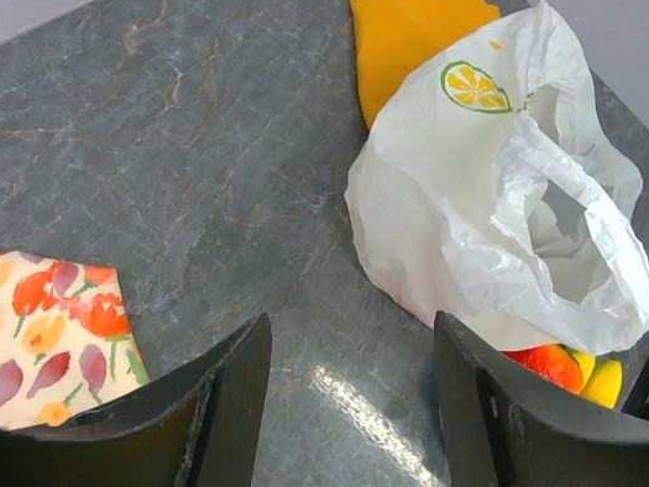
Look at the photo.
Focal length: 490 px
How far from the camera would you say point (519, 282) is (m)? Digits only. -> 0.297
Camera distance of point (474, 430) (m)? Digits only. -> 0.099
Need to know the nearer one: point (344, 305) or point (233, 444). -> point (233, 444)
